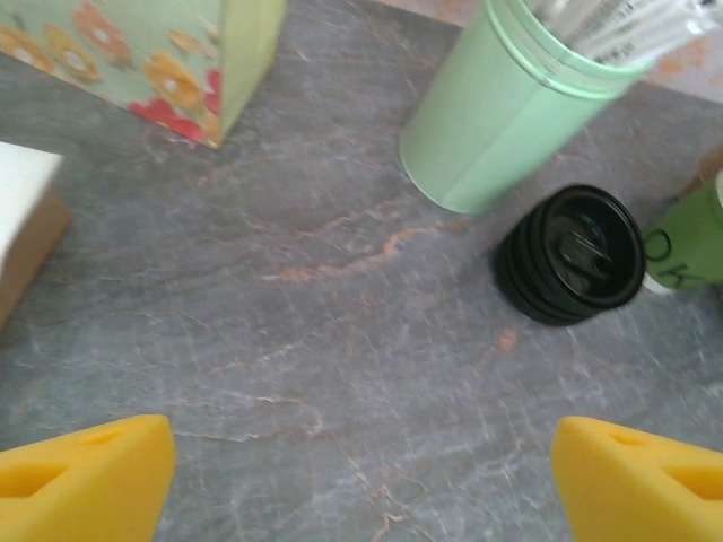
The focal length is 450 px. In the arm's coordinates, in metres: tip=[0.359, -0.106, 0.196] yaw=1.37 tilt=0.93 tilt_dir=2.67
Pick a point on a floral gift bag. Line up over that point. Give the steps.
Floral gift bag: at (184, 62)
Where the gripper would land: (257, 462)
Error right in the image ≈ -0.072 m
Error up in the image ≈ 0.216 m
Image right, in the arm's axes = (cos(yaw), sin(yaw)) = (cos(1.37), sin(1.37)) = (0.199, 0.980)
Image up, in the arm's axes = (-sin(yaw), cos(yaw)) = (-0.980, 0.199)
Move = error right · image right + error up · image up = -0.072 · (0.199, 0.980) + 0.216 · (-0.980, 0.199) = (-0.226, -0.028) m
Target = tip + move = (0.359, -0.106) + (-0.226, -0.028) = (0.133, -0.134) m
Length of the move = √((-0.226)² + (-0.028)²) = 0.228 m
Lined up to begin with (within 0.02 m)? 0.228 ≥ 0.02, so no
